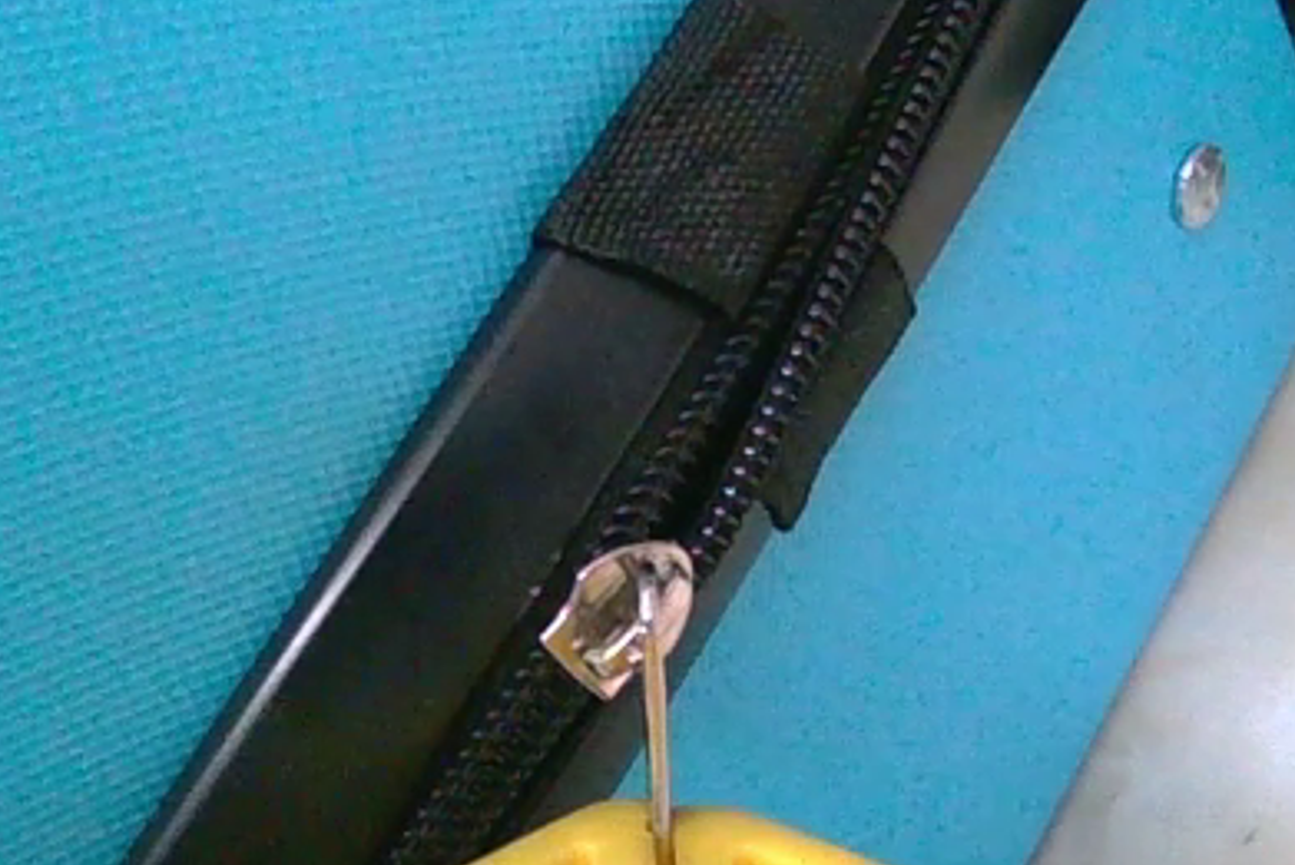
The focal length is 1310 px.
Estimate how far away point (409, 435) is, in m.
0.090
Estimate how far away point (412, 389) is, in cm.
9.0
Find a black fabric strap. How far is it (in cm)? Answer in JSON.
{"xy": [700, 177], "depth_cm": 9.6}
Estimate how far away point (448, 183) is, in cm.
8.8
